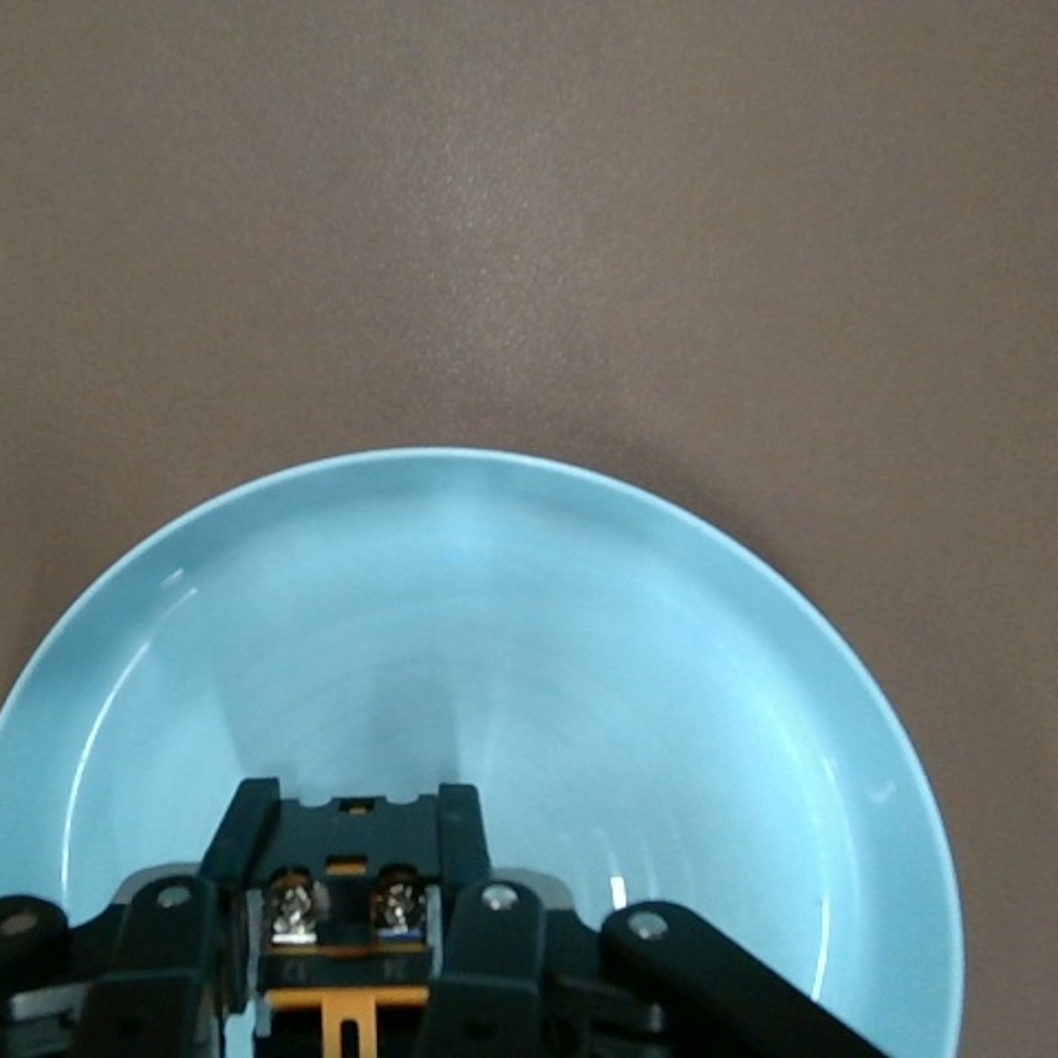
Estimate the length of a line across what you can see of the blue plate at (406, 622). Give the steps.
Real span ≈ 16.3 cm
Edge pixels: (38, 652), (928, 790)
Span in the image = √((928 − 38)² + (790 − 652)²) = 901 px
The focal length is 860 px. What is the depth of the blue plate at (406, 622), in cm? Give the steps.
Depth = focal length × real span / span in the image = 860 × 16.3 / 901 = 15.6 cm
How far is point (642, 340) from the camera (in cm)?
16.8
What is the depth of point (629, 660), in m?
0.166
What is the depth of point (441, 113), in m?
0.169
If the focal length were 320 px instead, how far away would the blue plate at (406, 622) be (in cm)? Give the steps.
Depth = focal length × real span / span in the image = 320 × 16.3 / 901 = 5.8 cm
